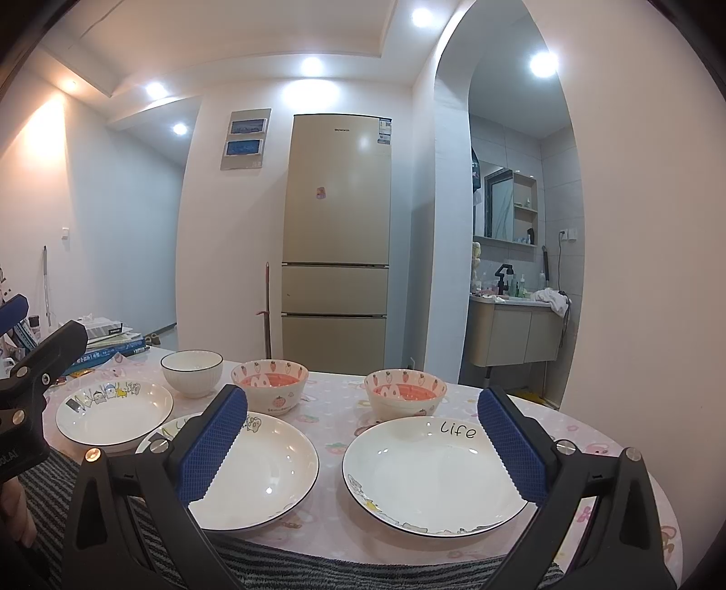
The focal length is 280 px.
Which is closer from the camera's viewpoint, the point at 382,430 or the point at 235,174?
the point at 382,430

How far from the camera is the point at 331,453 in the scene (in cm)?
31.0

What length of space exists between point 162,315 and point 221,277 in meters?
2.18

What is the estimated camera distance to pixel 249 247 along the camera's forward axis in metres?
1.74

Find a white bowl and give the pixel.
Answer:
[192, 370]

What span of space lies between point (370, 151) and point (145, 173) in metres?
2.94

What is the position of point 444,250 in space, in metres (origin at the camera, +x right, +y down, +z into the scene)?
(0.446, -0.305, 1.460)

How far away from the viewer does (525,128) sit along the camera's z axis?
1.77 meters

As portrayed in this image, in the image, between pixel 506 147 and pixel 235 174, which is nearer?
pixel 235 174

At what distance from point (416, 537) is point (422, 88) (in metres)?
2.19

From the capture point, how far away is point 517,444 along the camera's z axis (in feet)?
0.24

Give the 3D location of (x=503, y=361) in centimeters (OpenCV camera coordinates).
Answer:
(90.0, 35.4, 160.1)

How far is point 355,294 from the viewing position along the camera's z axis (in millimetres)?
1362

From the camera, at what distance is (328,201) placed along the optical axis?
50.76 inches

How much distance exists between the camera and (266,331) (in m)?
1.55

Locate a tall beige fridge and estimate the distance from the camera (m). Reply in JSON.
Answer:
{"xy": [338, 236], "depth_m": 1.317}

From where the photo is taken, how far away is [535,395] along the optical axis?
1958mm

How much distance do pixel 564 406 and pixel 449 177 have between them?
1.32 metres

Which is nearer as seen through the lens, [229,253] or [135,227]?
[229,253]
